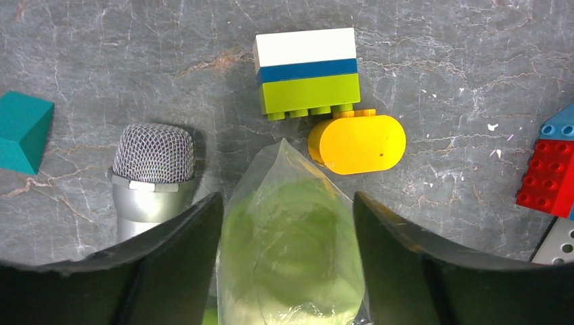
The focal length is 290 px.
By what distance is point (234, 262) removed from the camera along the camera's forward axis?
0.464 feet

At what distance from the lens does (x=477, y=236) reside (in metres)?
0.27

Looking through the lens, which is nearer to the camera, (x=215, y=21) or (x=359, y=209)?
(x=359, y=209)

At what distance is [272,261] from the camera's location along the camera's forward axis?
0.448 ft

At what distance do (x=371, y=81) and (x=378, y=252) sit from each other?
0.15 metres

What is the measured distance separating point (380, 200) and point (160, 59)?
0.20 metres

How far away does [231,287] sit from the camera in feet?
0.46

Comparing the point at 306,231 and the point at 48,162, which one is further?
the point at 48,162

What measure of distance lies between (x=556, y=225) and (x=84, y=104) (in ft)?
1.35

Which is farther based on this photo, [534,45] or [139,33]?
[534,45]

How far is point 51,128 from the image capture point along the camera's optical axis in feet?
0.62

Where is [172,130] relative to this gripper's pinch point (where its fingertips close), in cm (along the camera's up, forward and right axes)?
(3.8, 2.3, -6.8)

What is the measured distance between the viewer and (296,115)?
0.19 meters

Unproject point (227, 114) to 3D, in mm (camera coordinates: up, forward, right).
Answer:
(35, 210, -46)

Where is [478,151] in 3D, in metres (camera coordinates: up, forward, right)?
(0.011, 0.256, 0.165)

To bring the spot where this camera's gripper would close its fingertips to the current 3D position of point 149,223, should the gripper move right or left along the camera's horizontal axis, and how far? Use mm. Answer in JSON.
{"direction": "left", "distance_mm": 80}

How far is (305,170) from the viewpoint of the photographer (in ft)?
0.53

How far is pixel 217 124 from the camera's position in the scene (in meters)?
0.21

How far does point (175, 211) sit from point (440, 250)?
0.479 feet

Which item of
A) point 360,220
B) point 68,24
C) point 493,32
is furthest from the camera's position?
point 493,32

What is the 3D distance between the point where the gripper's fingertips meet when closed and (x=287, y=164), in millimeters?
20

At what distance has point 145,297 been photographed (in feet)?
0.23

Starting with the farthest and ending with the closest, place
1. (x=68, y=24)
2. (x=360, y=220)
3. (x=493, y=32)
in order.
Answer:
(x=493, y=32) > (x=68, y=24) > (x=360, y=220)

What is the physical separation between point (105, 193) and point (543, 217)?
382 millimetres

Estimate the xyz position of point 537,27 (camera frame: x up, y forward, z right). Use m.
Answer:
(0.118, 0.251, 0.214)

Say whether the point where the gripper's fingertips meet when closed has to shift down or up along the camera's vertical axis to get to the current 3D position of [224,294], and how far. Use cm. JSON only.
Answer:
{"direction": "down", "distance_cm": 4.5}

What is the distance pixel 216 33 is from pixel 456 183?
0.23m
